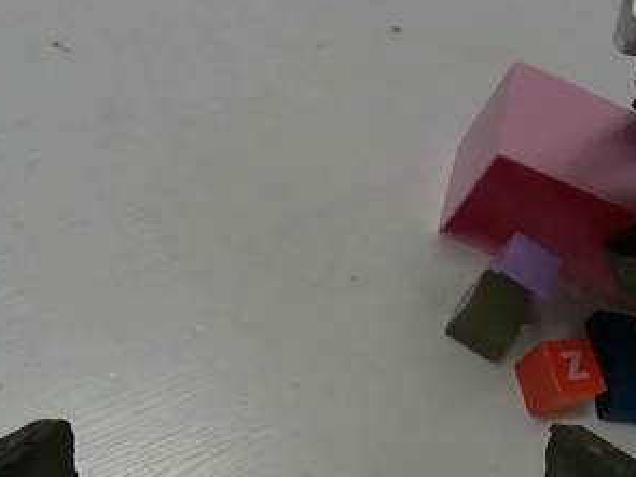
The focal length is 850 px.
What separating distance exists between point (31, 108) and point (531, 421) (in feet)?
0.991

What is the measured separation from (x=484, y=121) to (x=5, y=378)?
27.9 centimetres

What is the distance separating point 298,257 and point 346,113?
106 millimetres

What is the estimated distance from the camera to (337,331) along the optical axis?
0.425 metres

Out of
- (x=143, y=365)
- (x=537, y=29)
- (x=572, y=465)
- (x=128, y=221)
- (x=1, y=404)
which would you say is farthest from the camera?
(x=537, y=29)

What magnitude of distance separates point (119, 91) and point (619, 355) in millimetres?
303

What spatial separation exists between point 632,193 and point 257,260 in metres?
0.192

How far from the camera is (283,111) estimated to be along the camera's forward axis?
490 millimetres

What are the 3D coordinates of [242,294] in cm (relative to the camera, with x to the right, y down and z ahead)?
(-3.7, 2.8, 42.1)

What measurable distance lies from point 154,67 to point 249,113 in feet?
0.186

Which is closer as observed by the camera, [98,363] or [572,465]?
[572,465]

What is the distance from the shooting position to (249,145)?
0.470 meters

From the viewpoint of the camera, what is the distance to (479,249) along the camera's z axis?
47.9cm

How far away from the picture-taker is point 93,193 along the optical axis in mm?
428

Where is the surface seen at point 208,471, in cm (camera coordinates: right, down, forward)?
(-4.9, 10.4, 36.9)

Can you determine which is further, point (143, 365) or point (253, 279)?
point (253, 279)

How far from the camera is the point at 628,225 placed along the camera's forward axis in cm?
42.8

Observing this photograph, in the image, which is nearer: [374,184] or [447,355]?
[447,355]

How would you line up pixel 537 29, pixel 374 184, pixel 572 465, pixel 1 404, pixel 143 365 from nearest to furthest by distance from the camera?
1. pixel 572 465
2. pixel 1 404
3. pixel 143 365
4. pixel 374 184
5. pixel 537 29

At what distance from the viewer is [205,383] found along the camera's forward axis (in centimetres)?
39.1

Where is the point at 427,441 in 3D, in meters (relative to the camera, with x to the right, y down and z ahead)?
(0.054, 0.100, 0.407)

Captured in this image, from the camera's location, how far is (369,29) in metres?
0.545

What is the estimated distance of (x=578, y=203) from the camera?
0.427 metres
